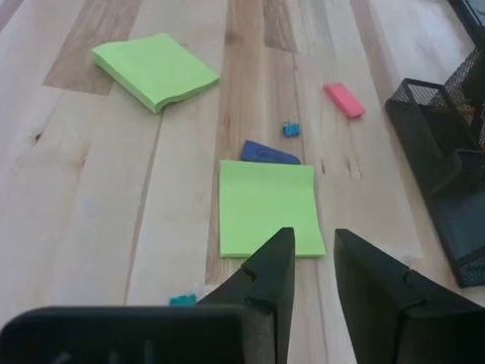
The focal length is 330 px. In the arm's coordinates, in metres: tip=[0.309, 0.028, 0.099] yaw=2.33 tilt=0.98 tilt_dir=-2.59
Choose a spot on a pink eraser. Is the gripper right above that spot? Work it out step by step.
Pink eraser: at (345, 99)
Spot straight below the gripper: (245, 314)
Error right in the picture ≈ 0.086 m
Error up in the picture ≈ 0.217 m
Picture right, in the arm's axes = (cos(yaw), sin(yaw)) = (cos(2.33), sin(2.33)) = (-0.688, 0.725)
Picture up, in the arm's axes = (-sin(yaw), cos(yaw)) = (-0.725, -0.688)
Move = error right · picture right + error up · picture up = 0.086 · (-0.688, 0.725) + 0.217 · (-0.725, -0.688) = (-0.216, -0.087) m
New position = tip + move = (0.309, 0.028) + (-0.216, -0.087) = (0.093, -0.059) m
Length of the move = √((-0.216)² + (-0.087)²) = 0.233 m
Lined up (within 0.02 m)? 0.233 ≥ 0.02, so no
